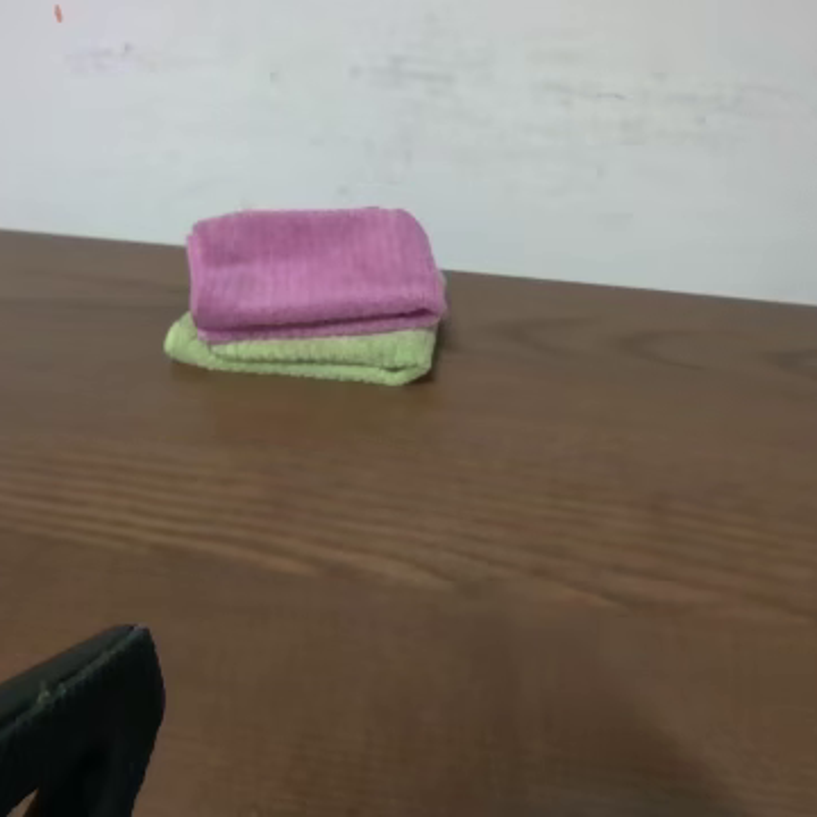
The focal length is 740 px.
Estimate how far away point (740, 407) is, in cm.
46.7
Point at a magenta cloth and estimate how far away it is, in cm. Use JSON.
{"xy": [302, 273], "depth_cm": 46.7}
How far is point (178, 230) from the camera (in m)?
0.662
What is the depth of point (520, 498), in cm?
38.0
